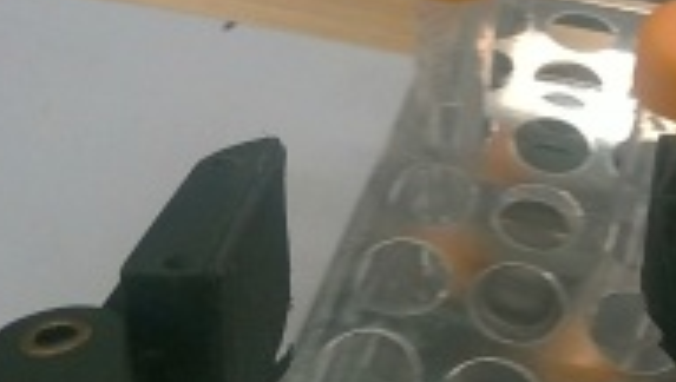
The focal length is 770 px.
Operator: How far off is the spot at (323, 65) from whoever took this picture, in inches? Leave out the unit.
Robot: 12.5
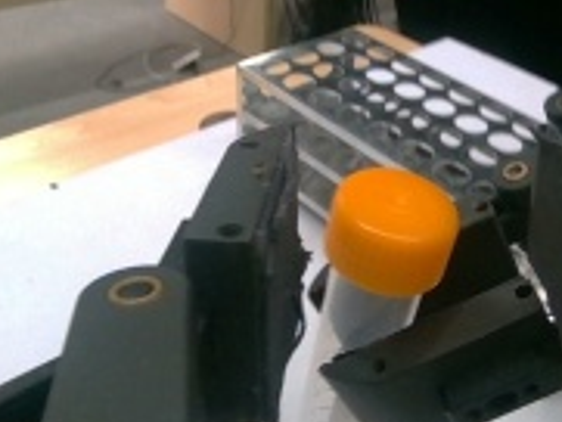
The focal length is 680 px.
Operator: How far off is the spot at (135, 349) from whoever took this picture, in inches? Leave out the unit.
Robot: 2.6
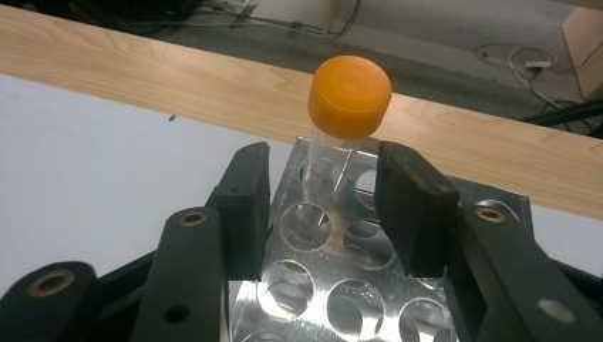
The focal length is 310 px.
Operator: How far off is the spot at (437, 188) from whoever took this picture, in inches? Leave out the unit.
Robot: 2.9
